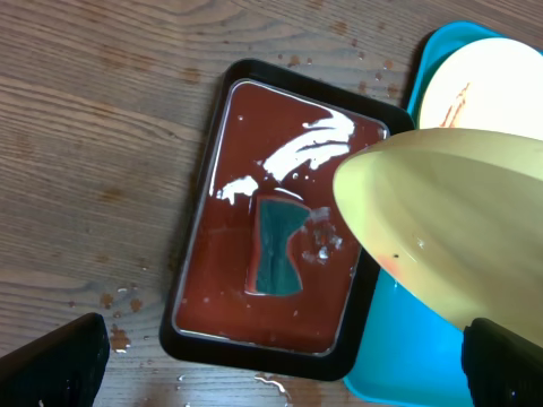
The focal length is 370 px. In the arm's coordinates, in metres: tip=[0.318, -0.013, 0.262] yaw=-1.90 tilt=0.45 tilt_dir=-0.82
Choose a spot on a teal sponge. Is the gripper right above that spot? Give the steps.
Teal sponge: pixel (277, 243)
Where the gripper would land: (224, 222)
Gap right in the image: about 0.049 m
Gap up in the image: about -0.018 m
Image right, in the arm's axes = (cos(yaw), sin(yaw)) = (cos(-1.90), sin(-1.90)) = (-0.323, -0.946)
Image up, in the arm's axes = (-sin(yaw), cos(yaw)) = (0.946, -0.323)
Move = gap right * image right + gap up * image up = 0.049 * (-0.323, -0.946) + (-0.018) * (0.946, -0.323) = (-0.033, -0.041) m
New position = tip + move = (0.318, -0.013) + (-0.033, -0.041) = (0.285, -0.054) m
Distance to move = sqrt((-0.033)^2 + (-0.041)^2) = 0.053 m
Lined up (within 0.02 m)? 0.053 >= 0.02, so no
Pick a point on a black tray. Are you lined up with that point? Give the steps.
Black tray: pixel (264, 353)
Where the gripper would land: (224, 222)
Gap right in the image: about 0.038 m
Gap up in the image: about -0.133 m
Image right, in the arm's axes = (cos(yaw), sin(yaw)) = (cos(-1.90), sin(-1.90)) = (-0.323, -0.946)
Image up, in the arm's axes = (-sin(yaw), cos(yaw)) = (0.946, -0.323)
Move = gap right * image right + gap up * image up = 0.038 * (-0.323, -0.946) + (-0.133) * (0.946, -0.323) = (-0.138, 0.007) m
New position = tip + move = (0.318, -0.013) + (-0.138, 0.007) = (0.180, -0.006) m
Distance to move = sqrt((-0.138)^2 + 0.007^2) = 0.138 m
Lined up (within 0.02 m)? 0.138 >= 0.02, so no
